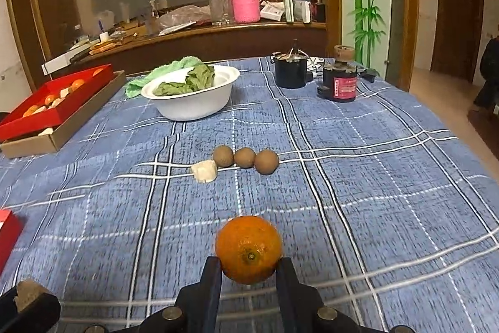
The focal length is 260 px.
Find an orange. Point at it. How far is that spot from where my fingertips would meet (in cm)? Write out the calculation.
Where the fingertips would meet: at (249, 275), depth ≈ 12.9 cm
Orange: at (249, 248), depth ≈ 11.2 cm
Ahead = object depth - fingertip depth = 11.2 - 12.9 = -1.7 cm
Right of the fingertips ≈ 0.0 cm
Down from the fingertips ≈ -1.7 cm
Total distance = √(ahead² + right² + down²) = √((-1.7)² + 0.0² + (-1.7)²) = 2.4 cm
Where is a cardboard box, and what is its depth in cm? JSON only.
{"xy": [45, 144], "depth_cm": 34.3}
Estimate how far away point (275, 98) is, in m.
0.390
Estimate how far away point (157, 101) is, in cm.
32.4
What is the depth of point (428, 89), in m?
2.114
